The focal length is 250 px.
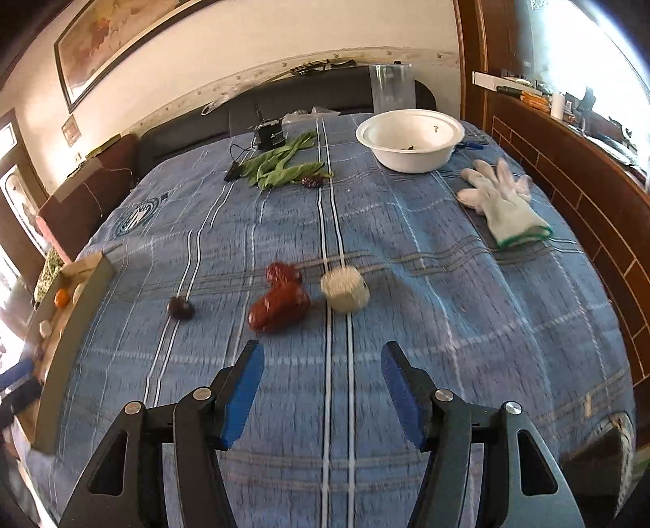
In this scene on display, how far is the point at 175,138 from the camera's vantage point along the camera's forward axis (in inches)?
45.58

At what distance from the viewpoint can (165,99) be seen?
44.24 inches

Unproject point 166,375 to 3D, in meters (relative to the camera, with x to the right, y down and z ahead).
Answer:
(-0.129, 0.080, 0.169)

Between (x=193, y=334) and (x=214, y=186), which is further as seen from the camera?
(x=214, y=186)

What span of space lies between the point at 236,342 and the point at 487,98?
1.17 metres

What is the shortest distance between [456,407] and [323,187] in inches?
11.24

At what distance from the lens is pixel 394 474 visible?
0.10m

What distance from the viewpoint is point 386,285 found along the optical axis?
0.18 meters

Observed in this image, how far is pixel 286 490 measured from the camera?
0.350 ft

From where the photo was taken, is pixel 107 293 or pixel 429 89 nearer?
pixel 107 293

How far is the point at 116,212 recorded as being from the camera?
0.44 meters

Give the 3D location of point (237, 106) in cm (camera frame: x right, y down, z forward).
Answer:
(-44.2, -92.6, 103.9)

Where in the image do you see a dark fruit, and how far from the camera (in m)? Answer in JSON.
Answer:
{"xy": [181, 308], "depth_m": 0.194}

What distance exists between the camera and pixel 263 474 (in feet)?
0.38

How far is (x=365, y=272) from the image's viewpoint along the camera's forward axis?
0.19 meters

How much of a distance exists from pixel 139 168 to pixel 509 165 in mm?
1934

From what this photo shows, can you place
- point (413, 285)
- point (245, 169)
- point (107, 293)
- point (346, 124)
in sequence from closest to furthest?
point (413, 285) → point (107, 293) → point (245, 169) → point (346, 124)

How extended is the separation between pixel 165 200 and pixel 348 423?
0.48m
